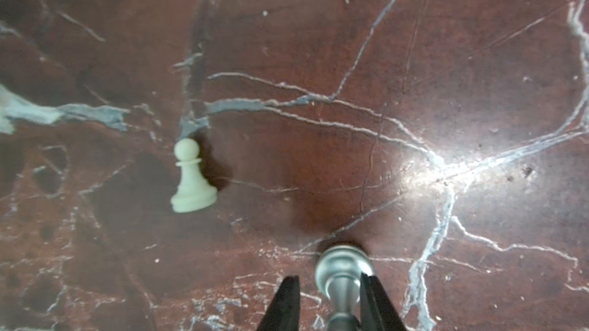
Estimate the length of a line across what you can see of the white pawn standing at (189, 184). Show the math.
Real size ≈ 2.4 cm
Edge pixels: (174, 147), (199, 209)
Apparent size = sqrt((199 - 174)^2 + (209 - 147)^2) = 67 px
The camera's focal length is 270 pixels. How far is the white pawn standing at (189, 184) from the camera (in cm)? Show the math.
Depth = focal length * real size / apparent size = 270 * 2.4 / 67 = 9.7 cm
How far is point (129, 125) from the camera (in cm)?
10.4
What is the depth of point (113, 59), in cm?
9.7
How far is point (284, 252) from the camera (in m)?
0.12
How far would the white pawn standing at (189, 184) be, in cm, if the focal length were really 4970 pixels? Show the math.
Depth = focal length * real size / apparent size = 4970 * 2.4 / 67 = 178.0 cm
